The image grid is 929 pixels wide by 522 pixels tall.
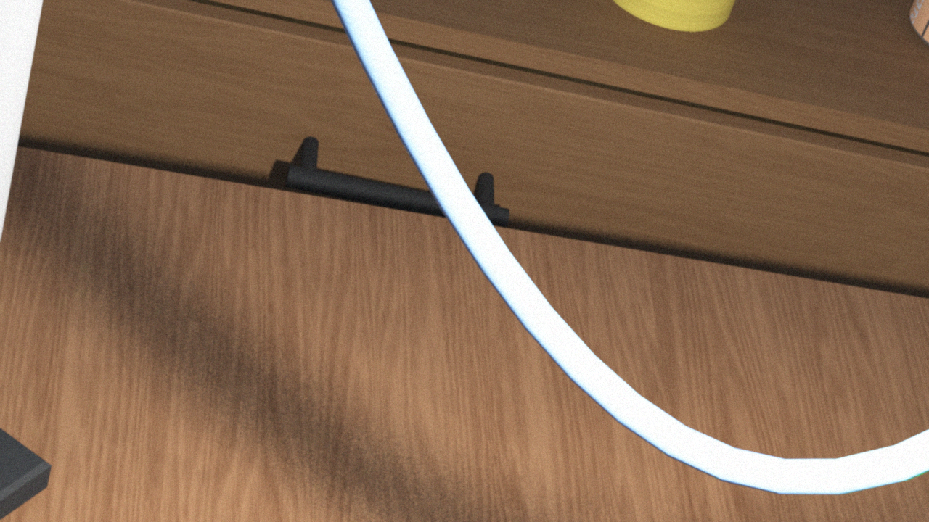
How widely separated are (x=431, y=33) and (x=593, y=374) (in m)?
0.53

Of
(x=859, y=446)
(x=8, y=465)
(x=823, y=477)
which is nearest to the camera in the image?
(x=823, y=477)

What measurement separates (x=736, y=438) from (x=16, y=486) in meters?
0.30

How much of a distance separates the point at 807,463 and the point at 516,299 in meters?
0.09

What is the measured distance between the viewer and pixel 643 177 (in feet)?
3.86

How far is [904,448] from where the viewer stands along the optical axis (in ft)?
1.93

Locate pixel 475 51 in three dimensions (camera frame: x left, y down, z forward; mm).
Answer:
(-5, -100, 1144)

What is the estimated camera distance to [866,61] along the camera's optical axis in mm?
1210

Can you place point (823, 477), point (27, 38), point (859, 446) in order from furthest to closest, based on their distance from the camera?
point (859, 446) > point (27, 38) > point (823, 477)

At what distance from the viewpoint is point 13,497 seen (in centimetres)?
82.9

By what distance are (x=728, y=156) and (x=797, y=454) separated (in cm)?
23.8

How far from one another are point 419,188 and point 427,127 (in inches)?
21.50

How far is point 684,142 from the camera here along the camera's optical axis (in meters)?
1.16

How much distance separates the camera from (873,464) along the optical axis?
59.3 cm

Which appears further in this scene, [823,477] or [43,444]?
[43,444]

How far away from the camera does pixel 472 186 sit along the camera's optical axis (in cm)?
118.0

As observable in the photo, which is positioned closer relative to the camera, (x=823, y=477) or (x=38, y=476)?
(x=823, y=477)

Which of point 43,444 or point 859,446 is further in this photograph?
point 859,446

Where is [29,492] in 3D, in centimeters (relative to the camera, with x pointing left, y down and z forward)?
(15.3, 8.1, 83.8)

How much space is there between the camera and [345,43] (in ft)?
3.71

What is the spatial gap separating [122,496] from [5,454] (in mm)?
46

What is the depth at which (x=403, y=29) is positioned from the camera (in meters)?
1.14

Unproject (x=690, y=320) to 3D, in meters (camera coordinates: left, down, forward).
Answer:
(-0.097, 0.025, 1.021)
